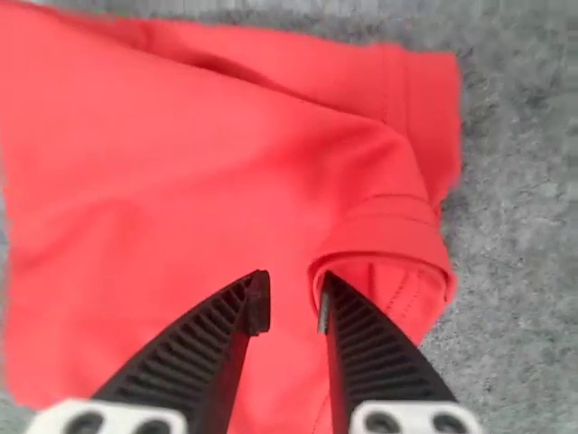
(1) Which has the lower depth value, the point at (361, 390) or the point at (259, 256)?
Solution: point at (361, 390)
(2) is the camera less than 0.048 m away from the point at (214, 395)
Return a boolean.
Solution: False
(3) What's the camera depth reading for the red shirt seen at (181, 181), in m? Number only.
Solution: 0.160
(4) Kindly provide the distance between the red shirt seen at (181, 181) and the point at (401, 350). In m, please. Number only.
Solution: 0.104
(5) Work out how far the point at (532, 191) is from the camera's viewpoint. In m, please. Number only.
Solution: 0.165
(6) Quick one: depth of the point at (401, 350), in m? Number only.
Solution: 0.094
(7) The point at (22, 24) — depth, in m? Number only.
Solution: 0.148
